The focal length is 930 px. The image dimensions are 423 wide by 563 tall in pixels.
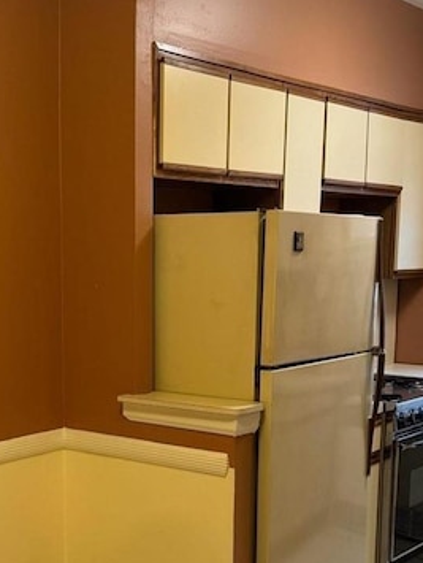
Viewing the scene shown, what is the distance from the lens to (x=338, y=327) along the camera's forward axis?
3229 mm

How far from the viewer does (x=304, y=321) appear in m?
3.04

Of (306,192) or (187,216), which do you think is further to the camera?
(306,192)

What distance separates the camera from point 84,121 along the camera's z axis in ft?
10.4

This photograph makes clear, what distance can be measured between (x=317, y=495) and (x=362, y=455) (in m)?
0.33

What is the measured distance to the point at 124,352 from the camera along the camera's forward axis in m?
3.11

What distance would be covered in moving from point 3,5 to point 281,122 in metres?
1.22

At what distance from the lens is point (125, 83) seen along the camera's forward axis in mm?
3071

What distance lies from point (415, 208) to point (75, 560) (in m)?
2.55

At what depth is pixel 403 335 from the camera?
16.8 feet

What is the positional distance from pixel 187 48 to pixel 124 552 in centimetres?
173

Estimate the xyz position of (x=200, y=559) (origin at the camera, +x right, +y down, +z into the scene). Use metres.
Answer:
(-0.03, 0.90, 2.94)

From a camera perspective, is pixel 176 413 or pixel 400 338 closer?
pixel 176 413

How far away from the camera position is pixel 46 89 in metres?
3.19

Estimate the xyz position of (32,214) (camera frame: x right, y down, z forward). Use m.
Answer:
(-0.60, -0.22, 3.15)

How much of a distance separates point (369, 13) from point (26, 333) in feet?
7.48

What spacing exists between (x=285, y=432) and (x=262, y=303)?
0.43m

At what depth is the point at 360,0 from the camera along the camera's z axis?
435 cm

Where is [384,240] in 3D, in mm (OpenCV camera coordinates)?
(836, -187, 4714)

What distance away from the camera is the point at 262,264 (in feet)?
9.56

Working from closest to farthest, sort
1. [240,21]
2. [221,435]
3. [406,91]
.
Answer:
[221,435], [240,21], [406,91]

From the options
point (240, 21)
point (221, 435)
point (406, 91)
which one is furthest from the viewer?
point (406, 91)
